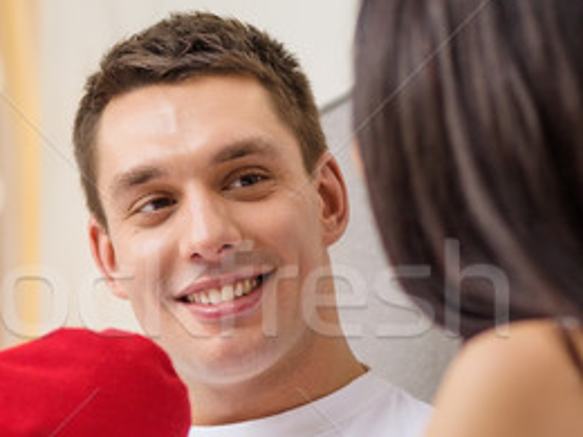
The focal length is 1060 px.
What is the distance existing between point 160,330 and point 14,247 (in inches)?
30.6

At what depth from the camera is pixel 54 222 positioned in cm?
137

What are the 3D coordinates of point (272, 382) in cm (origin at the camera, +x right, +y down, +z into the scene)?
(-1, 13, 82)

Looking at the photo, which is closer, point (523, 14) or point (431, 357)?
point (523, 14)

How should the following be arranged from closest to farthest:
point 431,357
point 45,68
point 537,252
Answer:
point 537,252 → point 431,357 → point 45,68

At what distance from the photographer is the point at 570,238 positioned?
39 cm

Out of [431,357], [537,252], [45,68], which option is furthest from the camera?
[45,68]

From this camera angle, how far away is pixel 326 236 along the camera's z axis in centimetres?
85

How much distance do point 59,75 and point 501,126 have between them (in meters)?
0.97

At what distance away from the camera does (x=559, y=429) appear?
0.36m

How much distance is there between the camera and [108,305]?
1086mm

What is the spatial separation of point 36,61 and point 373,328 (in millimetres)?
778

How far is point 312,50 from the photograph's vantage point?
2.80ft

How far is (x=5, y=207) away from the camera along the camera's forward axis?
5.09ft

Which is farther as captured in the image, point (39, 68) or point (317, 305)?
point (39, 68)

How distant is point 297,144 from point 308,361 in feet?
0.56

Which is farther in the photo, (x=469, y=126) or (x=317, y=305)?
(x=317, y=305)

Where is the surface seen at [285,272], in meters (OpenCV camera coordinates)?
(0.00, 0.04, 0.78)

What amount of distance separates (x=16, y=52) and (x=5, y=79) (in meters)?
0.04

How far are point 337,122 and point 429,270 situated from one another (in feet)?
1.33

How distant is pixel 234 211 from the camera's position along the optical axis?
0.76 meters

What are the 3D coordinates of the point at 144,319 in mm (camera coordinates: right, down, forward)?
(-117, 80, 833)

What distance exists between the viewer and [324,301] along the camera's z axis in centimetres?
86
